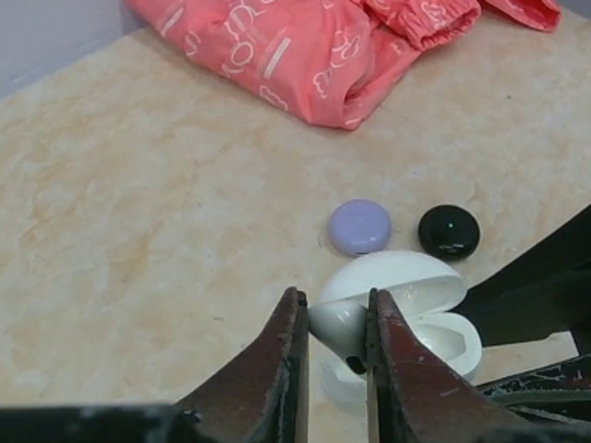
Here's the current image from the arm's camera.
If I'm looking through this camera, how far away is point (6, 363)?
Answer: around 43.3 cm
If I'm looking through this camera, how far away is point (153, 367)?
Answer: around 42.5 cm
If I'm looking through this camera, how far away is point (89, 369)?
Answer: around 42.7 cm
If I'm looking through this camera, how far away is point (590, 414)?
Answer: around 15.3 cm
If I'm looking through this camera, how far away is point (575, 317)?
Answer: around 19.8 cm
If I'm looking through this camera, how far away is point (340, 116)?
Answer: around 52.7 cm
